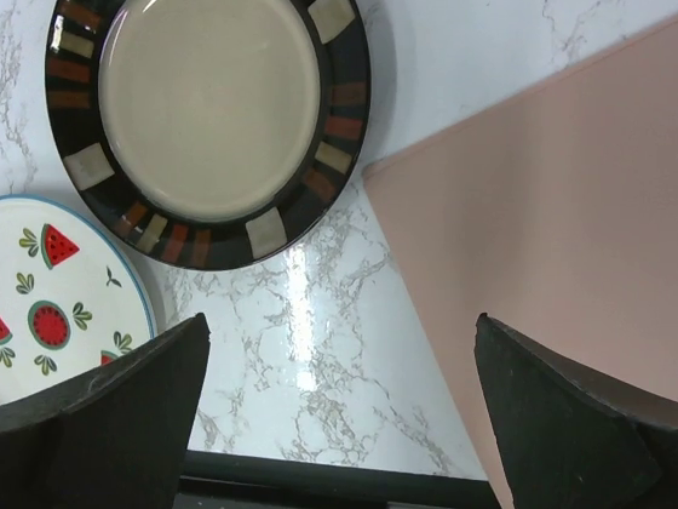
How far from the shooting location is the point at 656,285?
25.3 centimetres

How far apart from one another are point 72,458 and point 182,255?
0.827 ft

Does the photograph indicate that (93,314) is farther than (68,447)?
Yes

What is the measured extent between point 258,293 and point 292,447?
11.9cm

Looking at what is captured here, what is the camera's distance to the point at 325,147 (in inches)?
11.24

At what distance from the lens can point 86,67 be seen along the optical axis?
12.60 inches

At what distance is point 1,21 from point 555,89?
387 mm

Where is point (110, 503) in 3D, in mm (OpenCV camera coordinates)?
(-43, 47, 88)

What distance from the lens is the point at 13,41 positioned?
1.156 feet

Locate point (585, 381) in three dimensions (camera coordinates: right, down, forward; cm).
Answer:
(4.8, 2.5, 9.1)

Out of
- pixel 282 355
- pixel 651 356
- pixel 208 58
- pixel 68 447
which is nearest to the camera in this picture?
pixel 68 447

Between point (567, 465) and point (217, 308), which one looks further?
point (217, 308)

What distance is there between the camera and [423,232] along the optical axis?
291 mm

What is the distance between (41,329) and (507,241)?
366mm

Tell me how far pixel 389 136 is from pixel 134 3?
0.611 ft

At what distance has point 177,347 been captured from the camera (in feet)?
0.41

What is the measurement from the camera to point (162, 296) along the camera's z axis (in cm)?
35.7

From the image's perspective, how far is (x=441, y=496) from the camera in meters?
0.33

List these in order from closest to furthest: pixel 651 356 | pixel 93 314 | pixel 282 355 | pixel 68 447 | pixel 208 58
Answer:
pixel 68 447
pixel 651 356
pixel 208 58
pixel 282 355
pixel 93 314

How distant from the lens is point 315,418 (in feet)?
1.12

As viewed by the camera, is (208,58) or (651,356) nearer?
(651,356)

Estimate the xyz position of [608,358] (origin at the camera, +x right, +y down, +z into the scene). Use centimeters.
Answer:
(15.2, 5.8, 26.2)

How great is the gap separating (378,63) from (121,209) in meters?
0.20
